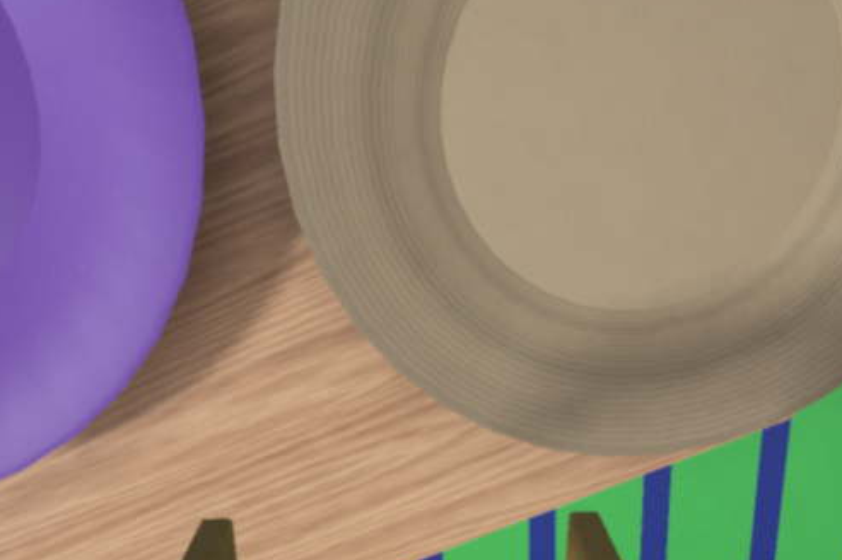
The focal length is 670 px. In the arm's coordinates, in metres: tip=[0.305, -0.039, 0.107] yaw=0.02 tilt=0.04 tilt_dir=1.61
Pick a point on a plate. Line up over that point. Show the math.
Plate: at (608, 137)
Spot straight below the gripper: (404, 436)
Error right in the image ≈ 0.060 m
Error up in the image ≈ 0.095 m
Image right, in the arm's axes = (cos(yaw), sin(yaw)) = (cos(0.02), sin(0.02)) = (1.000, 0.020)
Image up, in the arm's axes = (-sin(yaw), cos(yaw)) = (-0.020, 1.000)
Move = error right × image right + error up × image up = 0.060 × (1.000, 0.020) + 0.095 × (-0.020, 1.000) = (0.058, 0.096) m
New position = tip + move = (0.305, -0.039) + (0.058, 0.096) = (0.363, 0.057) m
Distance to move = √(0.058² + 0.096²) = 0.112 m
Lined up already (within 0.02 m)? 0.112 ≥ 0.02, so no
